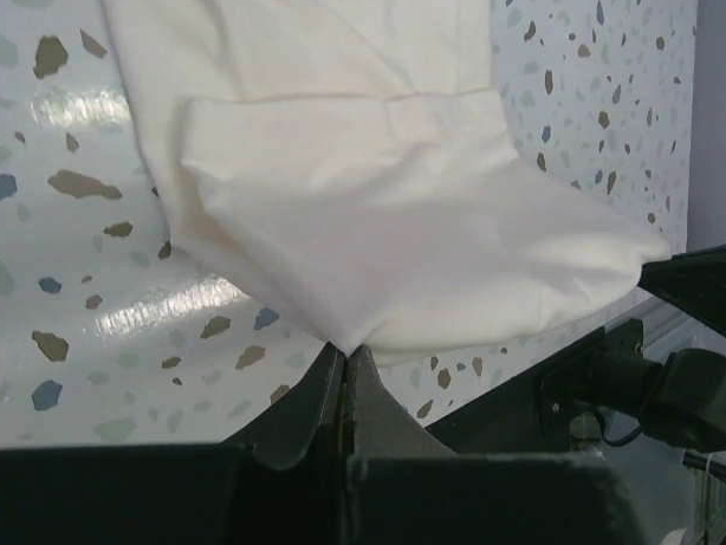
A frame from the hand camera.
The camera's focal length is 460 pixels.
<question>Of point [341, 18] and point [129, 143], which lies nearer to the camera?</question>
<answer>point [129, 143]</answer>
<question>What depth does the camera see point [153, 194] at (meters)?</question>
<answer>approx. 0.249 m</answer>
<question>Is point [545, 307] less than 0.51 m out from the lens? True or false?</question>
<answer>true</answer>
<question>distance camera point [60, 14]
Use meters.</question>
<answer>approx. 0.217 m</answer>
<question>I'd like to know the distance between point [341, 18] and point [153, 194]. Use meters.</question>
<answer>approx. 0.157 m</answer>
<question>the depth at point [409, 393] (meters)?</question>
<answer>approx. 0.372 m</answer>
